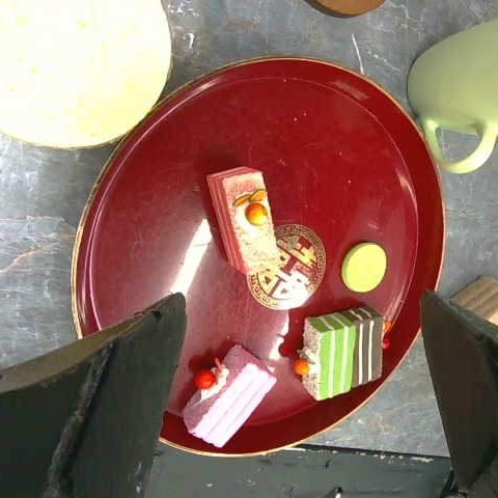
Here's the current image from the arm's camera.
Picture the gripper moving 0.4 meters forward the way it points: would its fingertips end up past the red tray at (340, 155)? Answer yes or no.
Yes.
For alignment with the gripper, which side of the frame should the red tray at (340, 155) be shifted toward?
Left.
Looking at the picture, is the pink pastry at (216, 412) to the right or to the left of the fingertips?
Left.
Would moving the gripper ahead by 0.04 meters carry its fingertips past the pink pastry? Answer yes or no.
Yes.
Looking from the red tray at (340, 155) in the image, is the pink pastry up or down?
Down.
